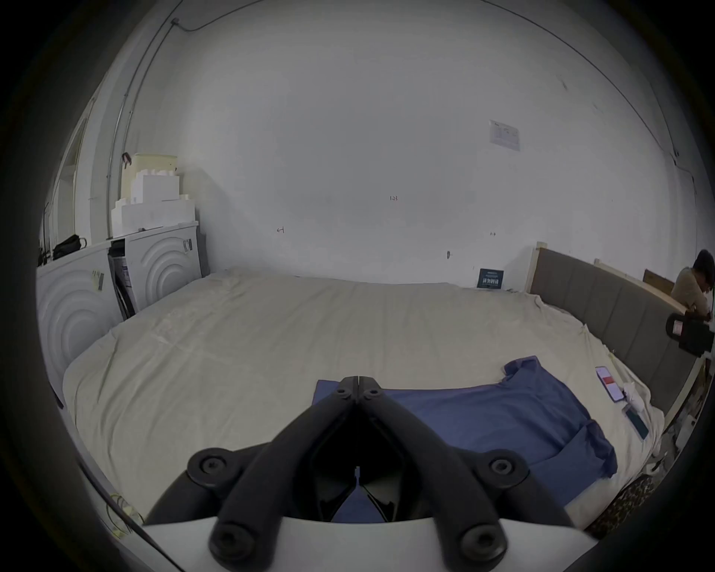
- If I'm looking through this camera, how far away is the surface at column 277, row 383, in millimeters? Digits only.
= 415
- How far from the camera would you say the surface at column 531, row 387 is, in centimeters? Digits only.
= 37.7
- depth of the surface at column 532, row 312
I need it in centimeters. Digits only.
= 75.8
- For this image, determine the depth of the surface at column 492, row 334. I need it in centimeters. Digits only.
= 62.6
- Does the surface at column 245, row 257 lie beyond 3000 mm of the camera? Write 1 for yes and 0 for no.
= 0
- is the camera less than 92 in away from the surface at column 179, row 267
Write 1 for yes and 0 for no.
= 1
